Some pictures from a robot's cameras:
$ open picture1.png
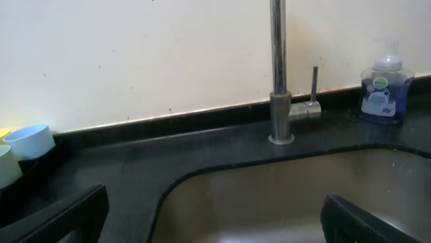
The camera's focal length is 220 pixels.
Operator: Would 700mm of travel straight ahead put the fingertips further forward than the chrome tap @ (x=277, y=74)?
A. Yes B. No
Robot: A. Yes
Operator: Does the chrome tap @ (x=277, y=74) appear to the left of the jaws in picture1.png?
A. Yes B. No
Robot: B. No
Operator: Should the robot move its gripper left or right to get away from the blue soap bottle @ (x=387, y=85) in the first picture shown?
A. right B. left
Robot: B. left
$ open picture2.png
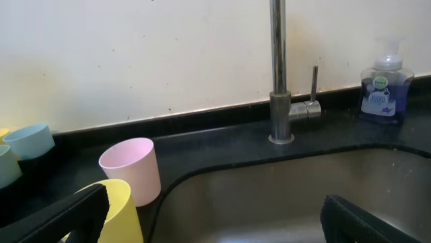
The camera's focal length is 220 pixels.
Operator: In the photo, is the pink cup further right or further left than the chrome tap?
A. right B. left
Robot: B. left
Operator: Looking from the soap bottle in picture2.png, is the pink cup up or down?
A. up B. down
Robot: B. down
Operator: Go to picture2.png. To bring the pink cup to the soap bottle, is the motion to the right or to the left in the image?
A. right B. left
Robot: A. right
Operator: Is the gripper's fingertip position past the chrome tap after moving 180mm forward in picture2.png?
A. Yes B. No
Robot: B. No
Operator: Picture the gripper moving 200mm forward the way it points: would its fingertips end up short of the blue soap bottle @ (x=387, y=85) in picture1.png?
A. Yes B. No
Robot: A. Yes
